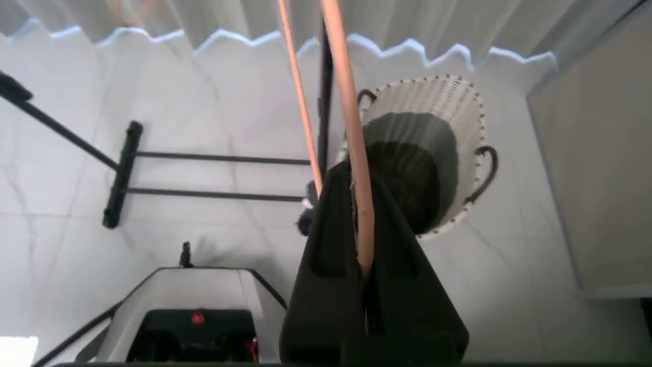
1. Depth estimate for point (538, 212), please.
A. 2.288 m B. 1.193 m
B. 1.193 m
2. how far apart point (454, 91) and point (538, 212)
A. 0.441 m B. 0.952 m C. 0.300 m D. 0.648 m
D. 0.648 m
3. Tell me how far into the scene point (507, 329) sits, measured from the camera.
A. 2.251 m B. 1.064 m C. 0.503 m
B. 1.064 m
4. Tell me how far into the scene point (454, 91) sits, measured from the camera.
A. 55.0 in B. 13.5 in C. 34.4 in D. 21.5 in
C. 34.4 in
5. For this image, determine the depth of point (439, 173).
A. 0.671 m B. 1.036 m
B. 1.036 m
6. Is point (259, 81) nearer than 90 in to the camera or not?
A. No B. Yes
B. Yes
